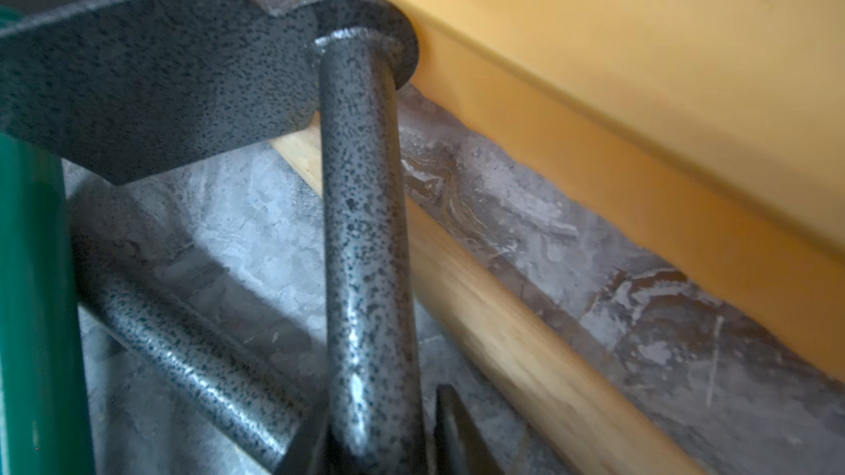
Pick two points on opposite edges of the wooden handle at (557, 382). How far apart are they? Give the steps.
True size ~ 2.3 cm
Opposite edges: (525, 418), (581, 357)
Size in the image = sqrt((581 - 525)**2 + (418 - 357)**2) = 83 px
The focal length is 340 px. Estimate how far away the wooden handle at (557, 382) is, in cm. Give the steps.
Distance = focal length * true size / size in the image = 340 * 2.3 / 83 = 9.4 cm
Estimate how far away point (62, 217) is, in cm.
13.3
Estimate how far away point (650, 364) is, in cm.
10.7
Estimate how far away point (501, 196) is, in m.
0.134
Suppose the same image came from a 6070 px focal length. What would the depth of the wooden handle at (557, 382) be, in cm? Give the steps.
Distance = focal length * true size / size in the image = 6070 * 2.3 / 83 = 168.2 cm
